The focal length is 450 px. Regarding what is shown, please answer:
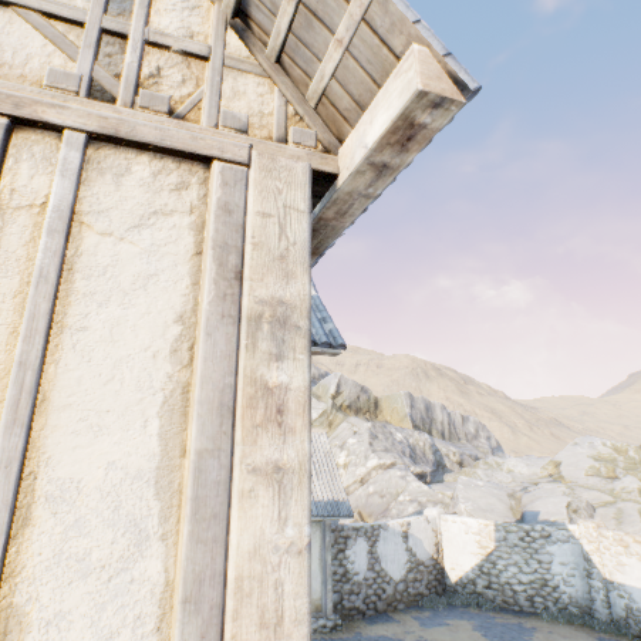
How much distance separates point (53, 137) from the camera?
1.94 m

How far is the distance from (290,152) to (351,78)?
1.64 feet

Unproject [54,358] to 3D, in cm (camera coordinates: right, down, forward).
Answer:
(-103, 14, 173)

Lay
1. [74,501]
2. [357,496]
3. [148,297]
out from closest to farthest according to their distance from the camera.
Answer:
[74,501], [148,297], [357,496]

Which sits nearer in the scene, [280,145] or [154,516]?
[154,516]

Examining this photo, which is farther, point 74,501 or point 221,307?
point 221,307

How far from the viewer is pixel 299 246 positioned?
226 centimetres

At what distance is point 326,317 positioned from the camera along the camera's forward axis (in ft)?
24.3

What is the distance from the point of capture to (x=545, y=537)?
1828cm

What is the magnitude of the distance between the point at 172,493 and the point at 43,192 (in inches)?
53.5

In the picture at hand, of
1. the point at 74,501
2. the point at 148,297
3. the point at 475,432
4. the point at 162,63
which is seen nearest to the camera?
the point at 74,501

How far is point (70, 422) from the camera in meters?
1.71

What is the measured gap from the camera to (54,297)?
175 cm

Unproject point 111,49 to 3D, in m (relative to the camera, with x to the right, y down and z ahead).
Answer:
(-1.11, -1.44, 2.27)

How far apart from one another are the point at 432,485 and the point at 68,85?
3238 centimetres

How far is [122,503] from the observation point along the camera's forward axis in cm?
171

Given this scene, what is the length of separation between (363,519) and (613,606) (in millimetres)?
12569

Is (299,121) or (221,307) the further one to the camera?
(299,121)

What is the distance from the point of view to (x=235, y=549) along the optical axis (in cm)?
182

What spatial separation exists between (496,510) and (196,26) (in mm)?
23310

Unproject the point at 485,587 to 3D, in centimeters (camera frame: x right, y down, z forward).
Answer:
(642, 1040, 1894)

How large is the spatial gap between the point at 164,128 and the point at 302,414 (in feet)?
4.89

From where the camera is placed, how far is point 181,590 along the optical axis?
1682 millimetres
